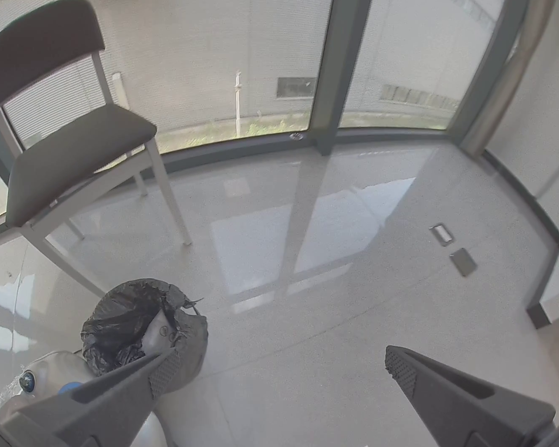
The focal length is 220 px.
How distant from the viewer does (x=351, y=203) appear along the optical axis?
928 mm

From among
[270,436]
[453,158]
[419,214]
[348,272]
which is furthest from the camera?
[453,158]

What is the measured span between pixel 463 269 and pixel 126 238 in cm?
140.1

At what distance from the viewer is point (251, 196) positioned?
2.988ft

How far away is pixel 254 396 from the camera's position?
0.469 meters

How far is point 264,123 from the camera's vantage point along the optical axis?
3.534ft

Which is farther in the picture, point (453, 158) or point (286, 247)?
point (453, 158)

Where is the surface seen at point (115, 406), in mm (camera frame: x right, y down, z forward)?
(-51, 54, 42)

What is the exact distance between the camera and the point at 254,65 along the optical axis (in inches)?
33.10

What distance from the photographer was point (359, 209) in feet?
2.991

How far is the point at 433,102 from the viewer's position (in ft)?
4.357

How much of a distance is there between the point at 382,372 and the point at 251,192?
81.6 cm

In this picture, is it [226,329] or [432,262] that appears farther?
[432,262]

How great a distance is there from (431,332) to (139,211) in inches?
47.36

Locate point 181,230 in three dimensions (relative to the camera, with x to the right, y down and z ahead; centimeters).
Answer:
(-32.6, 2.1, 68.5)

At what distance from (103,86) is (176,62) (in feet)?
1.062

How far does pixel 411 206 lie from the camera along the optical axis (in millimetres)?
965

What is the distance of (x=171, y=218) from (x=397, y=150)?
138.2 cm

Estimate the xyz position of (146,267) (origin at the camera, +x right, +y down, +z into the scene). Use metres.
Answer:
(-0.459, 0.145, 0.668)

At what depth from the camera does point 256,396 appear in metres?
0.469

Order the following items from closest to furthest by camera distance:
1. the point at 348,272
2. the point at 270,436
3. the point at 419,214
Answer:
the point at 270,436 < the point at 348,272 < the point at 419,214

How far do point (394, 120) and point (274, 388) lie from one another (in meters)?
1.684

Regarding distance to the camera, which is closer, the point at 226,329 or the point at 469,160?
the point at 226,329
